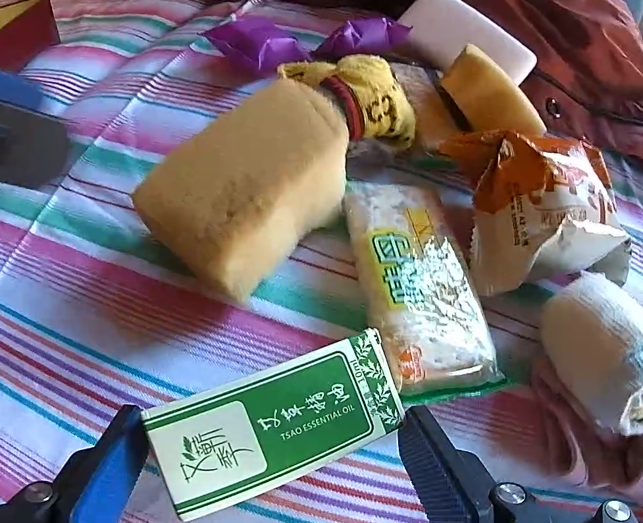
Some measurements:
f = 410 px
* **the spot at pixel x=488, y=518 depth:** 2.5 in.
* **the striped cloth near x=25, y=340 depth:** 5.1 in.
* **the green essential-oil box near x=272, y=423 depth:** 3.8 in.
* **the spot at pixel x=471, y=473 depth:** 3.1 in.
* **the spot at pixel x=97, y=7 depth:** 12.5 in.
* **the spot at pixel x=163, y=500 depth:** 4.3 in.
